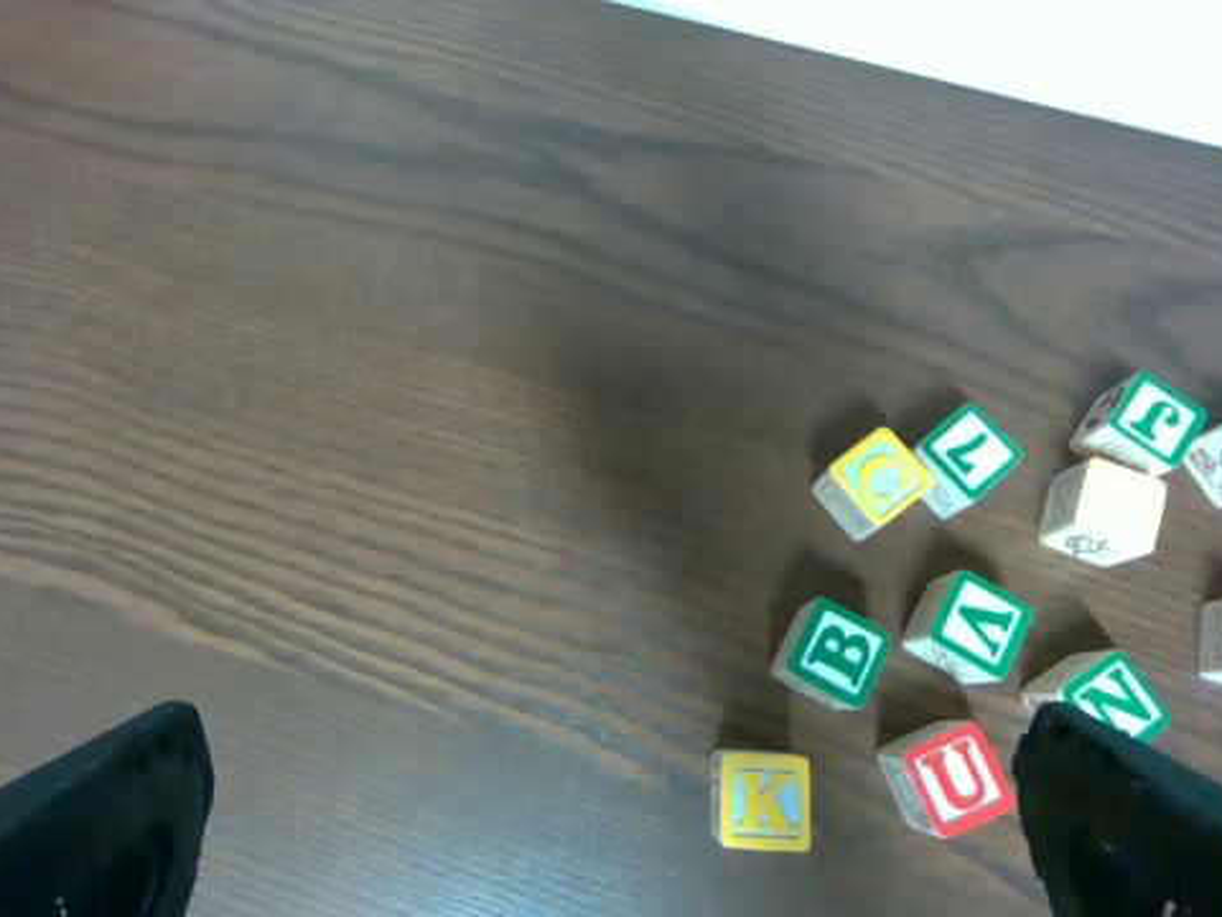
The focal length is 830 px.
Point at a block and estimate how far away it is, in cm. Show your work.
Location: (971, 620)
Opposite edges: (947, 671), (990, 585)
Size in pixels = √((990 − 947)² + (671 − 585)²) = 96 px
Physical size ≈ 3.5 cm
Depth = focal length × physical size / size in pixels = 830 × 3.5 / 96 = 30.3 cm
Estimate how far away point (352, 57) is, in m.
0.41
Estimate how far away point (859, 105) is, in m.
0.40
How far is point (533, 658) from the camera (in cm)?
32.2
